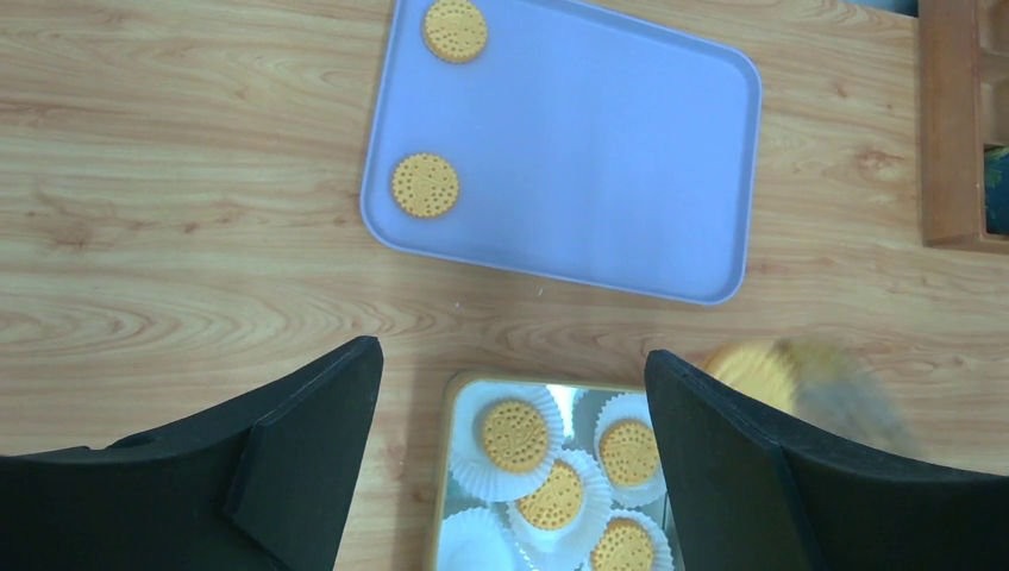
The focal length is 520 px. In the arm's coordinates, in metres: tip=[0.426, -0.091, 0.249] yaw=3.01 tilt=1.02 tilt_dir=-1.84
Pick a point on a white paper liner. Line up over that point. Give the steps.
White paper liner: at (484, 481)
Going straight down, the gripper lands at: (444, 356)
Offset right in the picture ≈ 0.027 m
Offset up in the picture ≈ -0.083 m
Picture right, in the arm's axes = (cos(yaw), sin(yaw)) = (cos(3.01), sin(3.01)) = (-0.991, 0.131)
Picture up, in the arm's axes = (-sin(yaw), cos(yaw)) = (-0.131, -0.991)
Move = offset right × picture right + offset up × picture up = 0.027 × (-0.991, 0.131) + (-0.083) × (-0.131, -0.991) = (-0.016, 0.086) m
New position = tip + move = (0.426, -0.091) + (-0.016, 0.086) = (0.410, -0.005) m
Distance to move = √((-0.016)² + 0.086²) = 0.087 m
Already lined up (within 0.02 m)? 0.087 ≥ 0.02, so no
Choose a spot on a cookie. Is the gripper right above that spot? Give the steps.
Cookie: at (468, 38)
Going straight down, the gripper lands at: (444, 356)
Offset right in the picture ≈ 0.007 m
Offset up in the picture ≈ 0.236 m
Picture right, in the arm's axes = (cos(yaw), sin(yaw)) = (cos(3.01), sin(3.01)) = (-0.991, 0.131)
Picture up, in the arm's axes = (-sin(yaw), cos(yaw)) = (-0.131, -0.991)
Move = offset right × picture right + offset up × picture up = 0.007 × (-0.991, 0.131) + 0.236 × (-0.131, -0.991) = (-0.038, -0.233) m
New position = tip + move = (0.426, -0.091) + (-0.038, -0.233) = (0.388, -0.324) m
Distance to move = √((-0.038)² + (-0.233)²) = 0.236 m
Lined up (within 0.02 m)? 0.236 ≥ 0.02, so no
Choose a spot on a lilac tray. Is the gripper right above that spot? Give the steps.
Lilac tray: at (594, 124)
Going straight down, the gripper lands at: (444, 356)
Offset right in the picture ≈ 0.112 m
Offset up in the picture ≈ 0.186 m
Picture right, in the arm's axes = (cos(yaw), sin(yaw)) = (cos(3.01), sin(3.01)) = (-0.991, 0.131)
Picture up, in the arm's axes = (-sin(yaw), cos(yaw)) = (-0.131, -0.991)
Move = offset right × picture right + offset up × picture up = 0.112 × (-0.991, 0.131) + 0.186 × (-0.131, -0.991) = (-0.135, -0.170) m
New position = tip + move = (0.426, -0.091) + (-0.135, -0.170) = (0.291, -0.261) m
Distance to move = √((-0.135)² + (-0.170)²) = 0.217 m
Lined up (within 0.02 m)? 0.217 ≥ 0.02, so no
